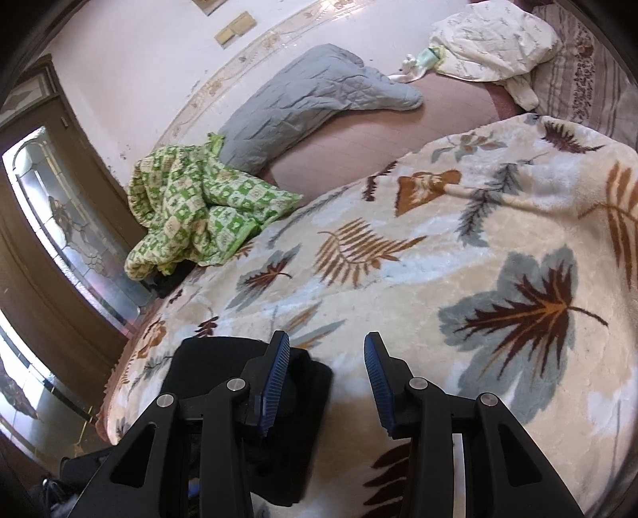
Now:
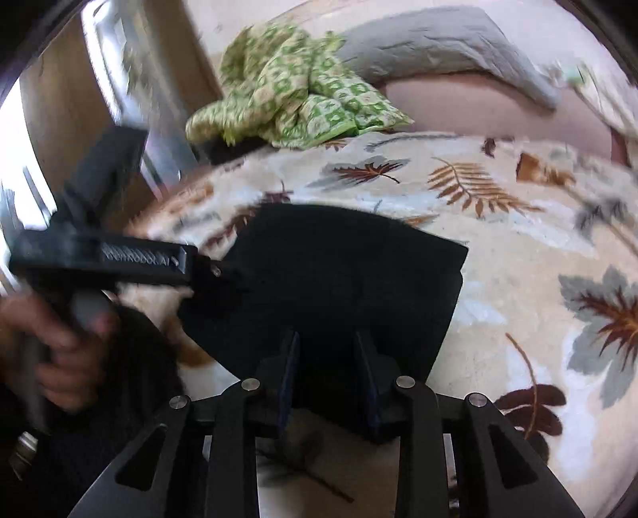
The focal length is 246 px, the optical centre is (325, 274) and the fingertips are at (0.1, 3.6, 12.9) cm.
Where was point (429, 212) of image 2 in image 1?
[314, 301]
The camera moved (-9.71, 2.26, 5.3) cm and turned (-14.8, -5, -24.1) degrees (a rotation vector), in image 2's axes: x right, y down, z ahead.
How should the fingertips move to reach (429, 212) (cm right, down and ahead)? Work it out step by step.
Match in image 1: (314, 301)
Lens distortion: too large to triangulate
Depth ≈ 24.1 cm
Right of the camera ≈ 11.2 cm
Down from the camera ≈ -6.7 cm
From the fingertips = (right, down, depth) − fingertips = (11.2, -6.7, 24.1) − (0.1, 3.6, 12.9) = (11.1, -10.3, 11.2) cm
Between the fingers? no
